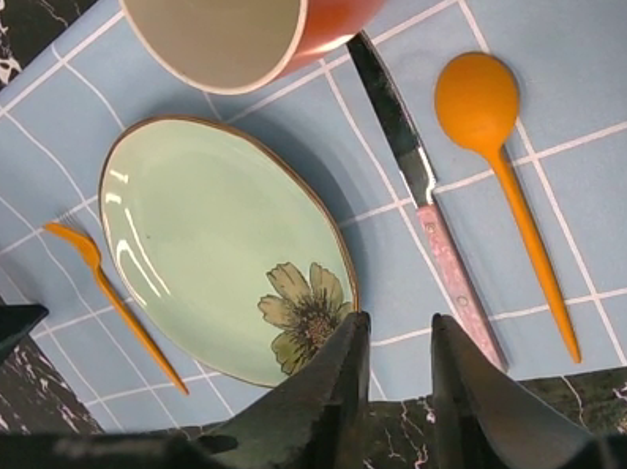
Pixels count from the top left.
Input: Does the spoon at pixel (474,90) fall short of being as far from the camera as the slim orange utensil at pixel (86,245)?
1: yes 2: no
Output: 1
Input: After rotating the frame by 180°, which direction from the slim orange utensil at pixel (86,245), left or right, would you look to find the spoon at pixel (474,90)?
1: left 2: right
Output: 1
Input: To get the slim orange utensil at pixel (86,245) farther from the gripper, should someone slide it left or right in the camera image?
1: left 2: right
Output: 1
